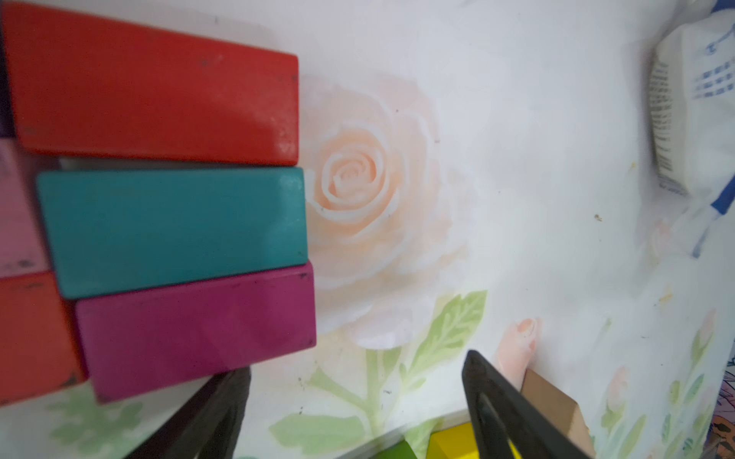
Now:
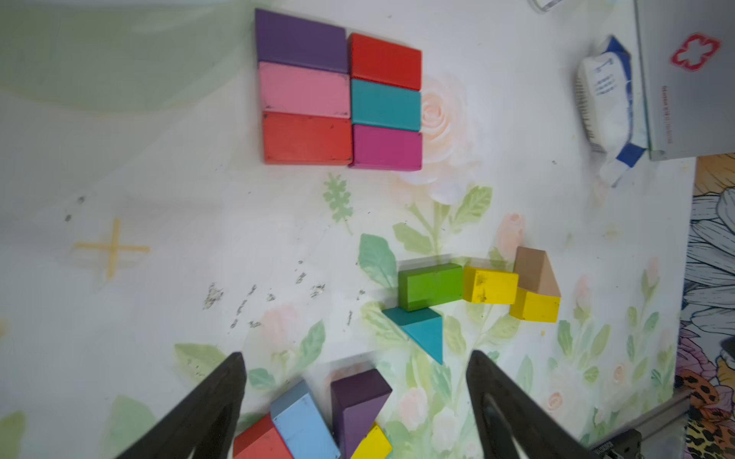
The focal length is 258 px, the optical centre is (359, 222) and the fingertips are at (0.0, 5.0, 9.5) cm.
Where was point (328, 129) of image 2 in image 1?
out of view
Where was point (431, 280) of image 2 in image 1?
out of view
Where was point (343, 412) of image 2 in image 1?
out of view
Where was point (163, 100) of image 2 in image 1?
out of view
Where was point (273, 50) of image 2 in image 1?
out of view
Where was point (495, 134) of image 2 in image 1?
[496, 194]
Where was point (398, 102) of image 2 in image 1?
[228, 205]
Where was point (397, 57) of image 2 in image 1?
[212, 79]
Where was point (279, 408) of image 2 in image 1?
out of view
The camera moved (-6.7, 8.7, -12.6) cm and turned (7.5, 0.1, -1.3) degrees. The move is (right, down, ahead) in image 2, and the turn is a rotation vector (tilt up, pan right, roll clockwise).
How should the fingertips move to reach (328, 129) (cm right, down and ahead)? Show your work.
Same point in image 1: out of view, so can't triangulate
Depth ≈ 18.0 cm
Right of the camera ≈ -2.1 cm
Down from the camera ≈ -6.1 cm
Offset = (right, down, depth) - fingertips = (-2.1, -6.1, 18.0) - (0.0, 5.0, 9.5) = (-2.1, -11.1, 8.5) cm
Between the fingers? no
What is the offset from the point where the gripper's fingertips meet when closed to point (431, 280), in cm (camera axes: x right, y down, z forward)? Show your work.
Same point in image 1: out of view, so can't triangulate
Depth ≈ 22.0 cm
Right of the camera ≈ 6.2 cm
Down from the camera ≈ 4.6 cm
Offset = (right, down, depth) - fingertips = (6.2, 4.6, 22.0) - (0.0, 5.0, 9.5) = (6.2, -0.4, 12.5) cm
Between the fingers? no
